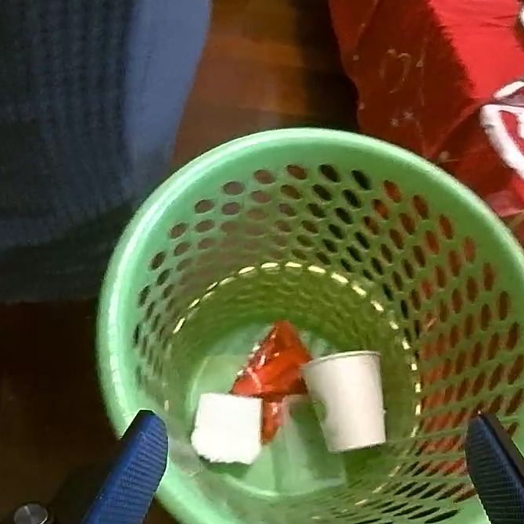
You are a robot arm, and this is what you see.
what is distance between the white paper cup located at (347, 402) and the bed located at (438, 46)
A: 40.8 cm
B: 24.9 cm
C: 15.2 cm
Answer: A
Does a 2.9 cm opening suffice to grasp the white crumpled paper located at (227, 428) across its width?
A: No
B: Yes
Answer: A
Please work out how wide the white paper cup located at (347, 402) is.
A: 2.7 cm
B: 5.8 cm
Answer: B
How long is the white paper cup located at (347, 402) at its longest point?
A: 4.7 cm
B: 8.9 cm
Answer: B
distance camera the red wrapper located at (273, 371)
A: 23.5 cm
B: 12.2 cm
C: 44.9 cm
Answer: C
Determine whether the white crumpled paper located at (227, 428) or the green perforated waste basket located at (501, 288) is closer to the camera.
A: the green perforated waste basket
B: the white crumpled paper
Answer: A
